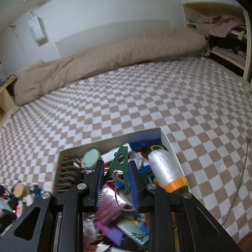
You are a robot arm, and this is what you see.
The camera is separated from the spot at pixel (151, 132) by 27 centimetres.
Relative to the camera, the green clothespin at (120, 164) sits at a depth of 12 centimetres.
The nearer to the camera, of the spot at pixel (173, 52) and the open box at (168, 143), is the open box at (168, 143).
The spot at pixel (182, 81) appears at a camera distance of 59 centimetres.
